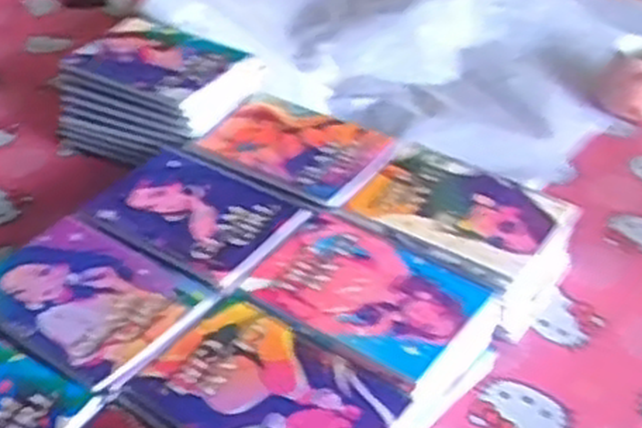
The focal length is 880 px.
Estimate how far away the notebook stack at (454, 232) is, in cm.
92.9
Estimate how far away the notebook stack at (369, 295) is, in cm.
84.2
